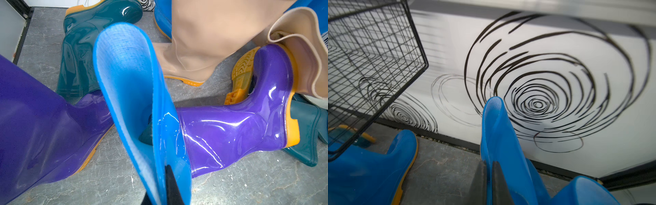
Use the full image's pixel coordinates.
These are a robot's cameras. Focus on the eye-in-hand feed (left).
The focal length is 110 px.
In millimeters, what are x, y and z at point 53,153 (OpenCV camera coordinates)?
(-165, 71, 172)

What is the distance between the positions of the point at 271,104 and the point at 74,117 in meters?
0.407

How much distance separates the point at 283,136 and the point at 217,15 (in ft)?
0.947

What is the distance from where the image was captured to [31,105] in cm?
12.1

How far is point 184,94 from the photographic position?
363 millimetres

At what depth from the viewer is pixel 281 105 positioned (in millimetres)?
259

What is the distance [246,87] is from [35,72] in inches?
23.91

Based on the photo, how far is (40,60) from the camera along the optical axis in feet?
1.137

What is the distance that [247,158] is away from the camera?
0.324 metres

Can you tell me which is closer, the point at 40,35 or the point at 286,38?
the point at 286,38

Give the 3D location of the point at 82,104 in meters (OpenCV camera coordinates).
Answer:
(-0.179, 0.001, 0.255)

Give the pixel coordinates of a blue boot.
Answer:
(127, 70)

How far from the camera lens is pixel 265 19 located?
0.553 feet

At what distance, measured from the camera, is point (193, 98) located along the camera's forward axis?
1.191 ft

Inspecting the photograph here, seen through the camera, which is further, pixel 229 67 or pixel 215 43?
pixel 229 67

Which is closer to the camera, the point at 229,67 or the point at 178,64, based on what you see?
the point at 178,64

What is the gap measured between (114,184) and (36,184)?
0.457ft

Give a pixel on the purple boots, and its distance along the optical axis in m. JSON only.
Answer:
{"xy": [230, 127], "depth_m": 0.271}

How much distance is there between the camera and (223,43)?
0.212 meters
